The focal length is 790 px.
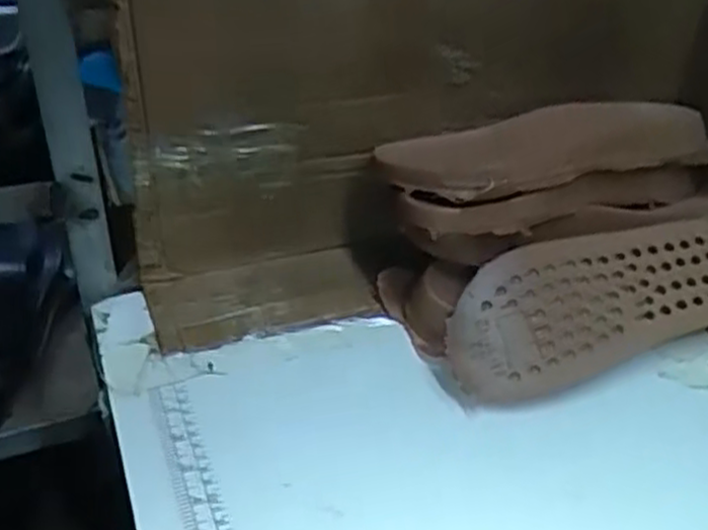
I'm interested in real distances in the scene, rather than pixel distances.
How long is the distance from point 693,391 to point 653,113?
0.816 ft

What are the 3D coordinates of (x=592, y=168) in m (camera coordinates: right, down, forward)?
(0.186, -0.076, 0.618)

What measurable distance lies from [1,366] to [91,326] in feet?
0.343

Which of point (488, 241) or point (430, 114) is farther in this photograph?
point (430, 114)

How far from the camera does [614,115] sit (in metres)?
0.652

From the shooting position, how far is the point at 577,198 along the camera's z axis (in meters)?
0.608

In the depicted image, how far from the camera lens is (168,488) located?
18.82 inches

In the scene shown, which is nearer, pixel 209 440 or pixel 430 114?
pixel 209 440

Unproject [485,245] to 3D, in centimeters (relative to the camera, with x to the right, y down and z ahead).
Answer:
(9.7, -1.5, 58.2)

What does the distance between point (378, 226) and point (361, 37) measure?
16.4cm

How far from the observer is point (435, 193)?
0.583m

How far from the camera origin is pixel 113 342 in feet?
1.863

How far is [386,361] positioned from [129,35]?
11.29 inches

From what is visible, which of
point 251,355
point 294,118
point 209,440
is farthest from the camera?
point 294,118

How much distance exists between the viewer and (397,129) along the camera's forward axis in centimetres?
67.6

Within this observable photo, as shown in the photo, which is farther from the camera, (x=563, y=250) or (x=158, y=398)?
(x=563, y=250)

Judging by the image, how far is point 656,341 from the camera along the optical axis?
57.9 centimetres

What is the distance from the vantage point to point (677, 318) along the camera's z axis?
0.587 m

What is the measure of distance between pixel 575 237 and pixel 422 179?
127mm

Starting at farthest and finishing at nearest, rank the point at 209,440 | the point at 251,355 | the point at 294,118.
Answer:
1. the point at 294,118
2. the point at 251,355
3. the point at 209,440

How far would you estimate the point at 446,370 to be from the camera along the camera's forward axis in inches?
21.41

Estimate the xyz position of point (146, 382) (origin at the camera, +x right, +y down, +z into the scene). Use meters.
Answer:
(-0.140, 0.080, 0.536)

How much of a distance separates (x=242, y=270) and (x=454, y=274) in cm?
16.6
